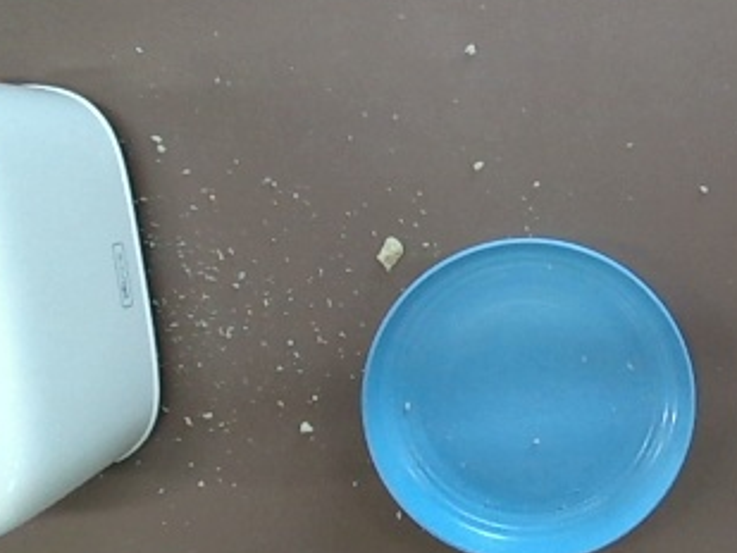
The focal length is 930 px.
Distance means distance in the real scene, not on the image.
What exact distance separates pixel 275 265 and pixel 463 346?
12.6 cm

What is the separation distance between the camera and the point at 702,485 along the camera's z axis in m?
0.556

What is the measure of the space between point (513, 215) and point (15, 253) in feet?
0.885

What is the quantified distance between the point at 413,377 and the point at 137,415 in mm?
160

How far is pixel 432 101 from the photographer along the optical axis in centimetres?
55.4

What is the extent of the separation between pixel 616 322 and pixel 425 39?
0.205 meters

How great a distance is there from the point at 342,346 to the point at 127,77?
208 mm

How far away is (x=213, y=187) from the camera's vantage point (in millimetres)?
582

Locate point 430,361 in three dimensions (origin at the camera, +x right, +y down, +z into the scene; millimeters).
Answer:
(39, 51, 565)

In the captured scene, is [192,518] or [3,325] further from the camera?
[192,518]

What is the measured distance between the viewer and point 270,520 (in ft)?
1.979

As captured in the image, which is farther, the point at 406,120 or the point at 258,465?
the point at 258,465

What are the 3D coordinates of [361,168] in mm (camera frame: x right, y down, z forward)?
(-3, -66, 566)

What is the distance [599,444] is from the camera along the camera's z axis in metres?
0.557

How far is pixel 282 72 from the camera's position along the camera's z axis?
0.566 meters

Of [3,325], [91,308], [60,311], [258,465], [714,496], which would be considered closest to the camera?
[3,325]

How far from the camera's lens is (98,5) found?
1.898 feet

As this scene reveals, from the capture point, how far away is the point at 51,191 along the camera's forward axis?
1.601 feet

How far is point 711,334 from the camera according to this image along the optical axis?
54.3cm

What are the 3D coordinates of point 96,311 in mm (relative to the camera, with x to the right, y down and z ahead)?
(-141, 18, 515)

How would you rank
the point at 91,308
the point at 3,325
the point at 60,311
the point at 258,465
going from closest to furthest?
the point at 3,325 < the point at 60,311 < the point at 91,308 < the point at 258,465

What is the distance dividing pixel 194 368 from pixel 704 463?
323 millimetres
